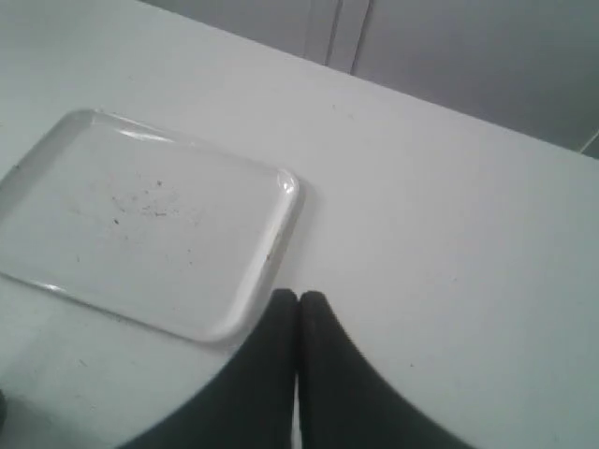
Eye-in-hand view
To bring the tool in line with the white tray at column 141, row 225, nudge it left.
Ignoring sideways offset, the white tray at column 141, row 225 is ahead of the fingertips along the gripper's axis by 283 mm.
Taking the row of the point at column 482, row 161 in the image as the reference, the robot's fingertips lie below it.
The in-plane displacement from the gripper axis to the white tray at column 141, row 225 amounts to 137 mm left and 92 mm down.
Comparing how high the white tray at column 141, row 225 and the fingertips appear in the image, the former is higher.
